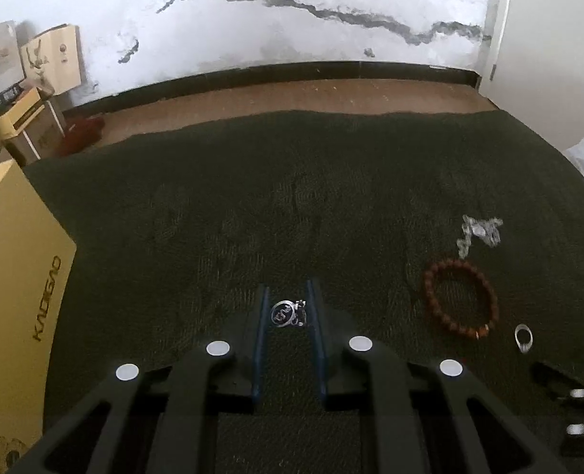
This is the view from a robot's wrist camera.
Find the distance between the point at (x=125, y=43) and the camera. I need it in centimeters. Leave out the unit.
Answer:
101.2
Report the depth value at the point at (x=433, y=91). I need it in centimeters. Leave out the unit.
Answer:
134.0
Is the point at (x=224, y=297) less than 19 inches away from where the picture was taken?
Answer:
Yes.
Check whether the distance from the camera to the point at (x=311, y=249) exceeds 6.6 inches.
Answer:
Yes.
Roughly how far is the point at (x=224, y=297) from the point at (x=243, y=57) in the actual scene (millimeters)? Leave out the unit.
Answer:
1376
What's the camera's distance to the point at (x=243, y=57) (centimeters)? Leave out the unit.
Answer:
121.4
